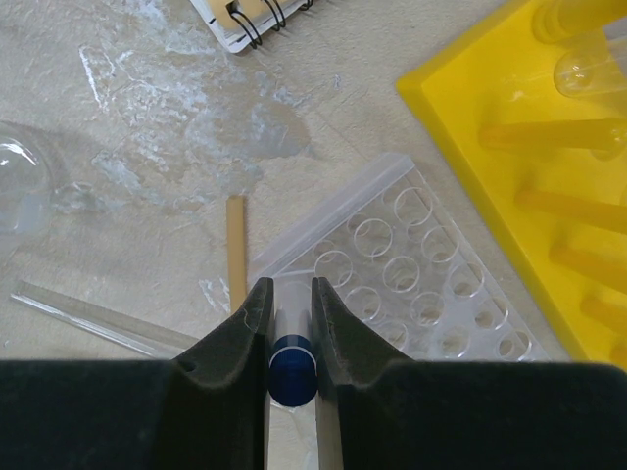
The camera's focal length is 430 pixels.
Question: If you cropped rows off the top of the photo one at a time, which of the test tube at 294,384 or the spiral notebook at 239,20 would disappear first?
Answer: The spiral notebook

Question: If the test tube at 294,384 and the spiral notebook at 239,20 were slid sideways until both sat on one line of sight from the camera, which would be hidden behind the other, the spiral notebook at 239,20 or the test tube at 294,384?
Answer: The spiral notebook

